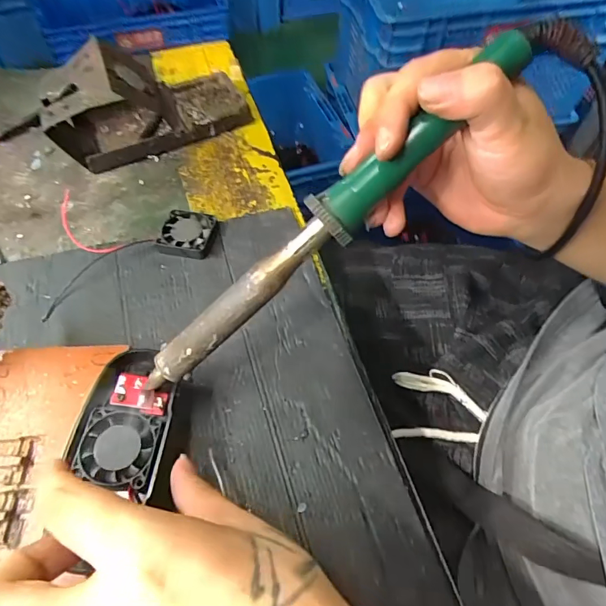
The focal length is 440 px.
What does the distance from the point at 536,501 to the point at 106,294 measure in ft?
1.118

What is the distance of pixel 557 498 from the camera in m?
0.290

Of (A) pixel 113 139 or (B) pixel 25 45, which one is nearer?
(A) pixel 113 139

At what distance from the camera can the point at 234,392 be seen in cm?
29.4

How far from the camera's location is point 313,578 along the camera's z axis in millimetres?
167

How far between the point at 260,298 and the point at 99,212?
22.8cm

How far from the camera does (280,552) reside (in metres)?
0.171

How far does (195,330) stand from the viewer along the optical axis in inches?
9.46

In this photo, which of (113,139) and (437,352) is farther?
(113,139)

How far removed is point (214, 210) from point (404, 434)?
252 millimetres

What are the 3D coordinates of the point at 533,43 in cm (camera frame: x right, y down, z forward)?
(10.8, -12.1, 20.5)

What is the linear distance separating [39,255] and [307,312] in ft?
0.739

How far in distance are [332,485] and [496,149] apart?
20.4cm

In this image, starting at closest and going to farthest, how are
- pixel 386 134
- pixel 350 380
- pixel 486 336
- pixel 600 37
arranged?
pixel 386 134
pixel 350 380
pixel 486 336
pixel 600 37

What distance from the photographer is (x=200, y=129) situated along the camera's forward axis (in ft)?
1.381

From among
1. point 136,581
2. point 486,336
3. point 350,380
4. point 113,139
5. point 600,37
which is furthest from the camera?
point 600,37

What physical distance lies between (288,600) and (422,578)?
12.0 cm

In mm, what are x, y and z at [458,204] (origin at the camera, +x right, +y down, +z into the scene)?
(95, -60, 267)

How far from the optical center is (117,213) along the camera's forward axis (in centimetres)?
38.0

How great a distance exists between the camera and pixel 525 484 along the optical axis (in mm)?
318

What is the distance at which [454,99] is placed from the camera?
0.645 feet

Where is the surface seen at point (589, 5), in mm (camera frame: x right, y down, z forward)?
(544, -565, 835)

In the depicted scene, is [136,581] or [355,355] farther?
[355,355]
